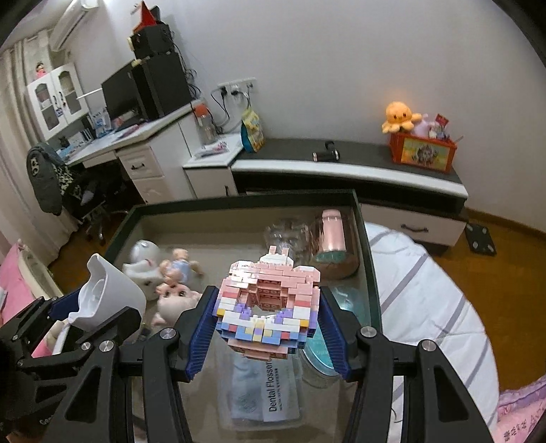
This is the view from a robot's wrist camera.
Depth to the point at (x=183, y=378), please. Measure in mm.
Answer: around 56 mm
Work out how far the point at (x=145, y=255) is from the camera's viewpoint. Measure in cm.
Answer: around 20.1 cm
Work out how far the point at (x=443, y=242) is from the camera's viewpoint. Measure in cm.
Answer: around 90.4 cm
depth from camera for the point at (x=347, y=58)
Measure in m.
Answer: around 0.809 m
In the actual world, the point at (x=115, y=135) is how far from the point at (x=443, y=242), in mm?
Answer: around 2142 mm
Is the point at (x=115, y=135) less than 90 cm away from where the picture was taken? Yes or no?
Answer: no
